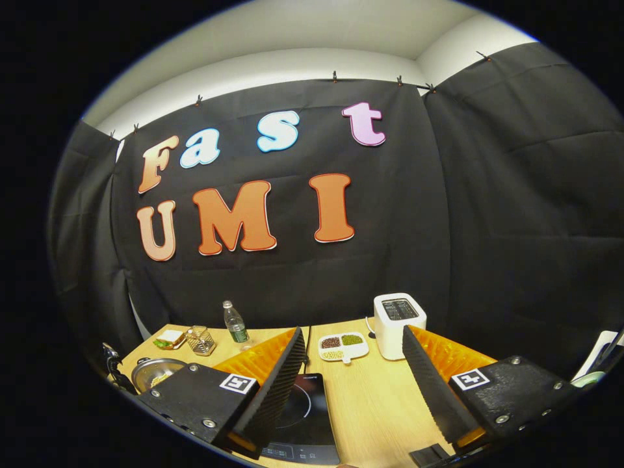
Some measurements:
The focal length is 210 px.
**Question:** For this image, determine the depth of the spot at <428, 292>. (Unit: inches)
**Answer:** around 32.1 in

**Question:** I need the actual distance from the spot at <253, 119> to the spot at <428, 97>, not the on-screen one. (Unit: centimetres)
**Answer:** around 97.7 cm

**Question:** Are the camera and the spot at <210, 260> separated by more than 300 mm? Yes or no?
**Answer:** yes

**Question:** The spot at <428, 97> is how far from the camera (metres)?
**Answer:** around 0.822 m

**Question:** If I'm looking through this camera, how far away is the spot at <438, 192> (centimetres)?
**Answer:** around 81.2 cm

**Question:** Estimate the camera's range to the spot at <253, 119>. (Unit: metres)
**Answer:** around 0.823 m

